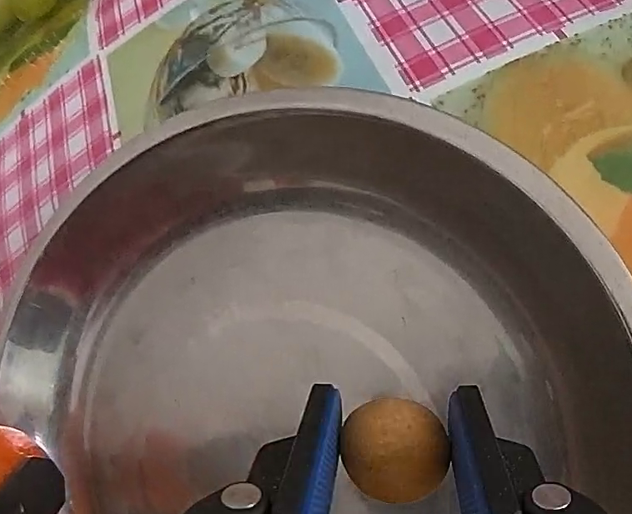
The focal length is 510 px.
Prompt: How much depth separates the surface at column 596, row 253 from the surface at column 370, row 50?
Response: 3.0 inches

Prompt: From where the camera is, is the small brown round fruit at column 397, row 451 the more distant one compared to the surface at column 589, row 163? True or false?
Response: false

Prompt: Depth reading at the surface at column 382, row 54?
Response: 7.2 inches

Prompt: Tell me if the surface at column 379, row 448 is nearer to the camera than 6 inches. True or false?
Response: true

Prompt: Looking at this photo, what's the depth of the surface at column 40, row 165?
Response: 9.3 inches

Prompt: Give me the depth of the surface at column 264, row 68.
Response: 7.9 inches

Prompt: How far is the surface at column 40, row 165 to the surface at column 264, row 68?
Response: 5.1 inches

